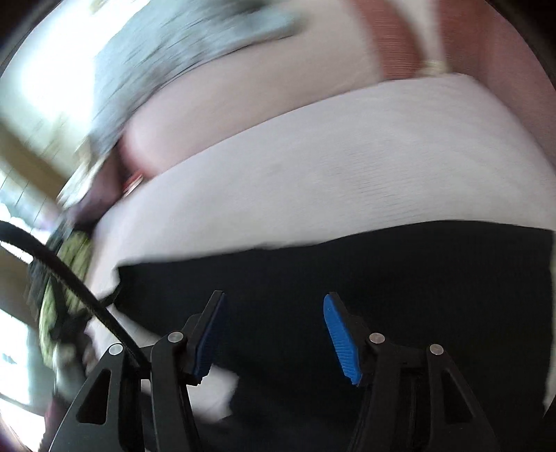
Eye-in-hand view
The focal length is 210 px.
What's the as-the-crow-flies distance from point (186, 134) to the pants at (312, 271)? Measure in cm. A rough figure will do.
roughly 43 cm
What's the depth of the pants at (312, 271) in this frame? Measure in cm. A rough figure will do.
The depth is 17 cm.
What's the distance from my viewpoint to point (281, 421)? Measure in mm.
Point (281, 421) sits about 120 mm away.
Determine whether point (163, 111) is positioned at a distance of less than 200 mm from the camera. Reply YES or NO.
NO.
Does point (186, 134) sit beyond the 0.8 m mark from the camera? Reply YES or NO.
NO.
